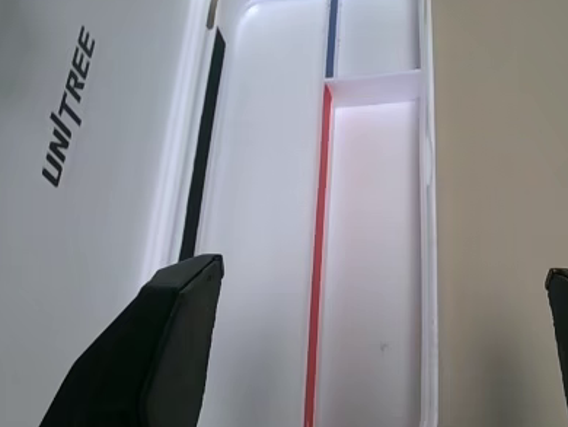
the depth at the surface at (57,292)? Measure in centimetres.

approximately 16 cm

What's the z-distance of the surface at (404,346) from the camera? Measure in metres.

approximately 0.17 m

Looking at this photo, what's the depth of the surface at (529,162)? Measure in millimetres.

approximately 192 mm

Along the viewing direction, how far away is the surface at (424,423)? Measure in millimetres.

approximately 162 mm

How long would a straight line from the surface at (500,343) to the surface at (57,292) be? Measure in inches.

approximately 5 in

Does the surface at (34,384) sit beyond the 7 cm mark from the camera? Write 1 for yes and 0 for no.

1

